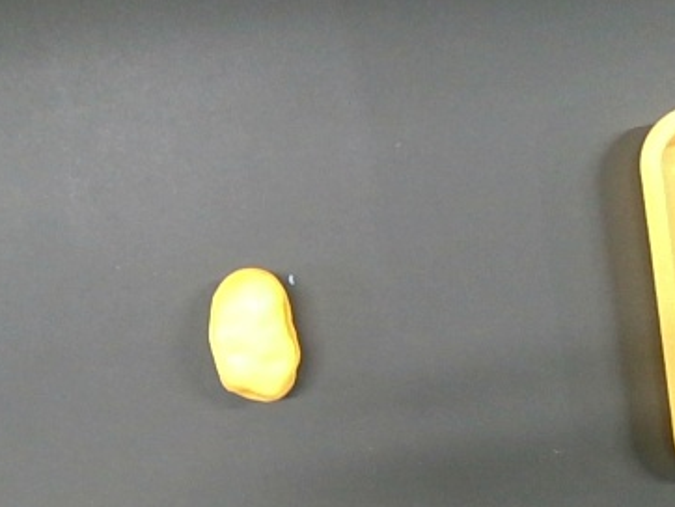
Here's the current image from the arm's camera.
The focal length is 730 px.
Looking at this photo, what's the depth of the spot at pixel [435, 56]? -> About 53.0 cm
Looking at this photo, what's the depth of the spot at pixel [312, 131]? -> About 52.5 cm
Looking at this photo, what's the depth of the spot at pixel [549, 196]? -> About 53.8 cm
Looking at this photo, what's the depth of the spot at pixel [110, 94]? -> About 51.4 cm
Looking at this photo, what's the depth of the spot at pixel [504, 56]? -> About 53.4 cm
